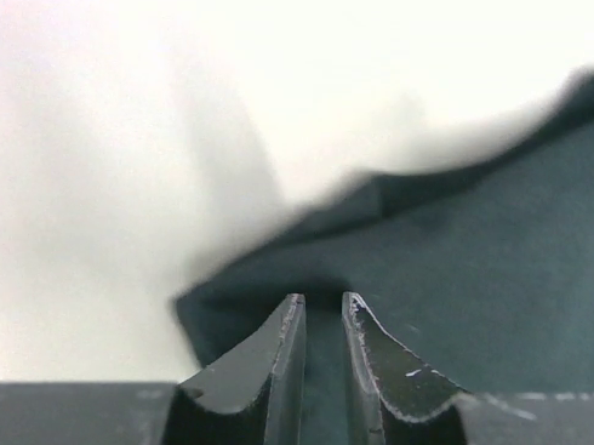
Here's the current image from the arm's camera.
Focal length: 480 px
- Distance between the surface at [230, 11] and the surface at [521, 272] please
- 13.5 cm
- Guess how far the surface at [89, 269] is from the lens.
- 15.0 cm
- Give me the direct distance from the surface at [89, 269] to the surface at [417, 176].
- 12.0 cm
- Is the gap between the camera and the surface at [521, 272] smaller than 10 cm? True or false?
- false
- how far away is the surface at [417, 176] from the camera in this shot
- 18.1 cm
